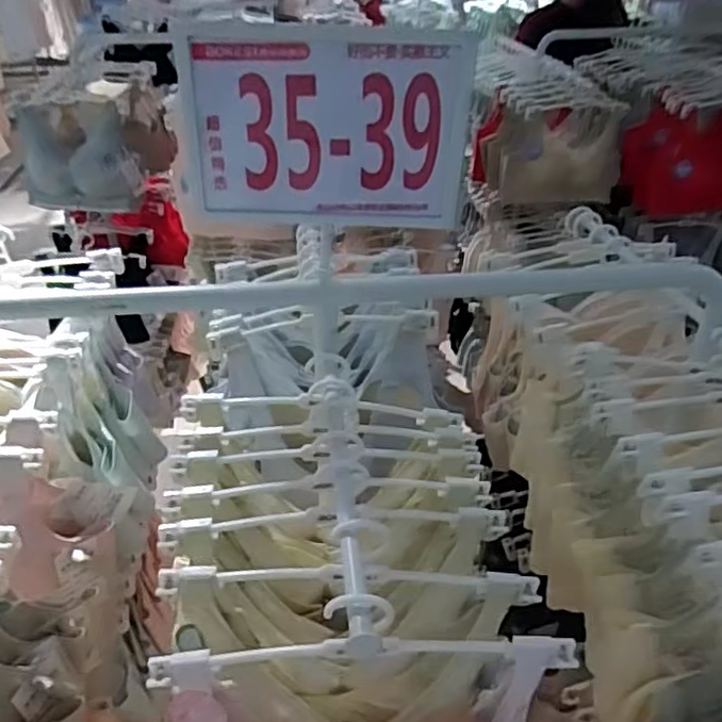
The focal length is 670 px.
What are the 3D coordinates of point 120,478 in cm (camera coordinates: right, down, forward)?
(-27.2, 13.3, 76.1)

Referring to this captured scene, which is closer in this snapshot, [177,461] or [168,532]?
[168,532]

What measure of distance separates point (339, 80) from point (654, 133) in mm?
1474

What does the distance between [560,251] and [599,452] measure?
1.164 ft

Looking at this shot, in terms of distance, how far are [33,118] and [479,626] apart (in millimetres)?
1584

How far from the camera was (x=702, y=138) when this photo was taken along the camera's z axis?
167.7cm

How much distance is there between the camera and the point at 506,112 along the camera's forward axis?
169.6 cm

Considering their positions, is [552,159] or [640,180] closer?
[552,159]

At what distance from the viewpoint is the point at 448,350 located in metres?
2.17

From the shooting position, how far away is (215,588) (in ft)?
1.54

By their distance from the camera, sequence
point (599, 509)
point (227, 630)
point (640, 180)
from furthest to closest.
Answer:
point (640, 180), point (599, 509), point (227, 630)

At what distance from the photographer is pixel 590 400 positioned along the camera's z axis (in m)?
0.67

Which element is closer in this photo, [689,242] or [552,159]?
[552,159]

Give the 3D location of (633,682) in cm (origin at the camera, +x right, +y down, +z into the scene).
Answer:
(24.1, 28.4, 59.4)

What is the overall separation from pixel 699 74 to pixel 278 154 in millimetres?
1665

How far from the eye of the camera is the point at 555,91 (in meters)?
1.64

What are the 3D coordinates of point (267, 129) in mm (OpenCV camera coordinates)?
(-71, -178, 515)

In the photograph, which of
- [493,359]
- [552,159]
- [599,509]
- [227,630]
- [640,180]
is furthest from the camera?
[640,180]

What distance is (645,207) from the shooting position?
1798mm

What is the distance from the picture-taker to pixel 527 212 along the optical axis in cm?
191.1

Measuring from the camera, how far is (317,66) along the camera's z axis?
490 millimetres

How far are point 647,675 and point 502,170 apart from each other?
52.07 inches

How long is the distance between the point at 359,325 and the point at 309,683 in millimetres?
480
